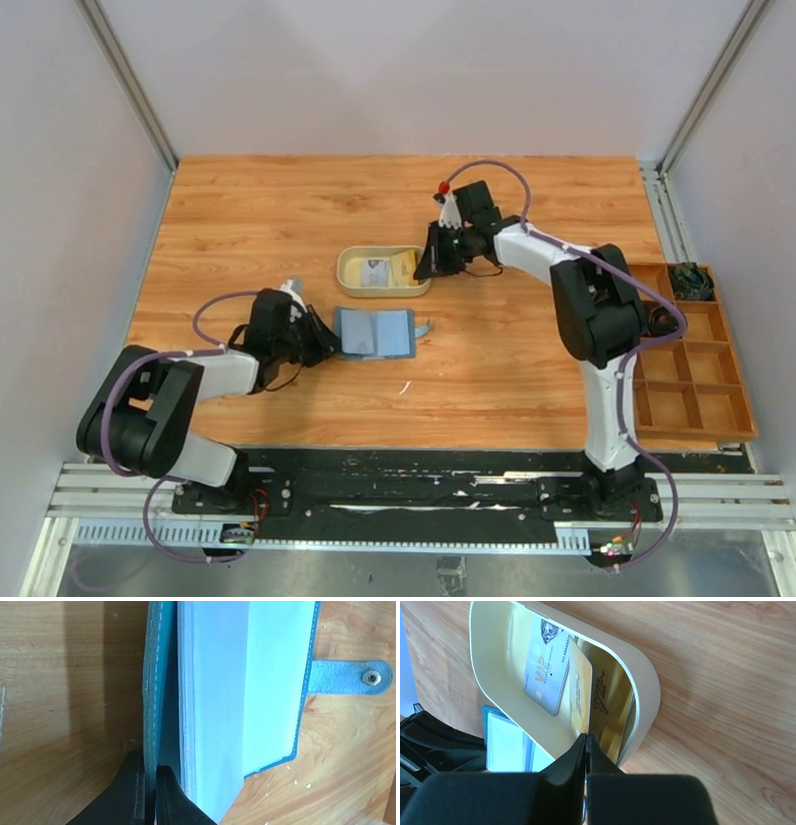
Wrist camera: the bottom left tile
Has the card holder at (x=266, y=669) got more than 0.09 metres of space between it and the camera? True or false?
true

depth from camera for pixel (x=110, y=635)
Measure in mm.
Roughly 127 millimetres from the viewpoint.

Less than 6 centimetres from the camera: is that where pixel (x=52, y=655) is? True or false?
false

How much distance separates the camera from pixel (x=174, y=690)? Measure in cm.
Close to 11.8 centimetres.

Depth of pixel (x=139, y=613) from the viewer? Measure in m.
Approximately 0.135 metres.

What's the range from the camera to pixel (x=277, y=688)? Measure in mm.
That's 202 millimetres.

